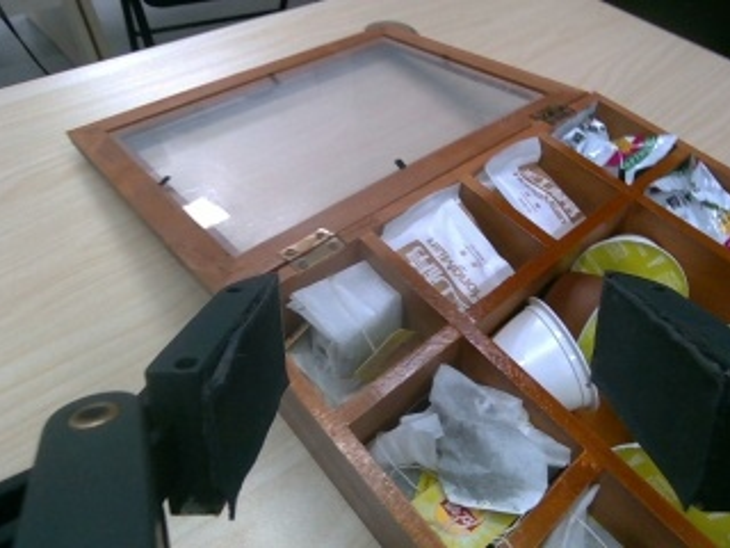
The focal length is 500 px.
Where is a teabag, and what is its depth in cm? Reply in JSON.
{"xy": [350, 304], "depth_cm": 20.0}
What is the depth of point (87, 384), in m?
0.21
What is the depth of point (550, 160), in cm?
27.3
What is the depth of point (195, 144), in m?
0.29
